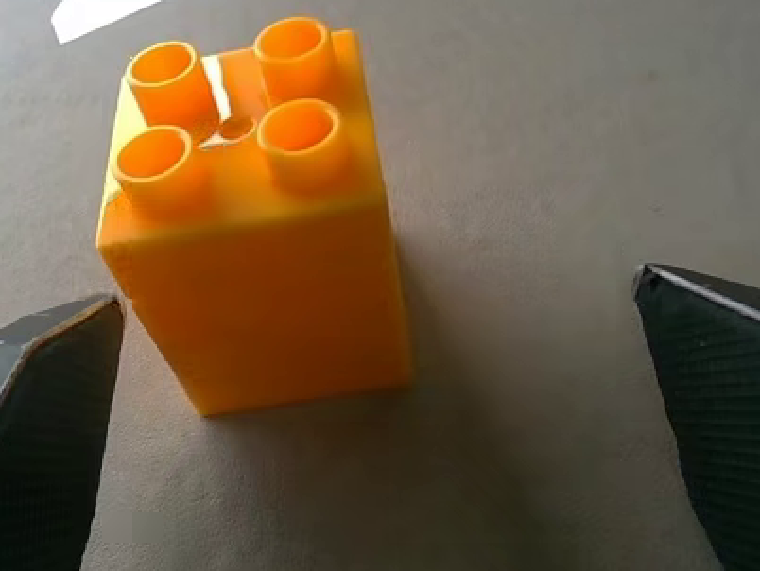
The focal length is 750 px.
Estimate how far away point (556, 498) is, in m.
0.091
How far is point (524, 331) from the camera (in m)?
0.106
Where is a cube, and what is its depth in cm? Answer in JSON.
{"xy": [256, 222], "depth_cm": 8.0}
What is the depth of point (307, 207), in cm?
7.9
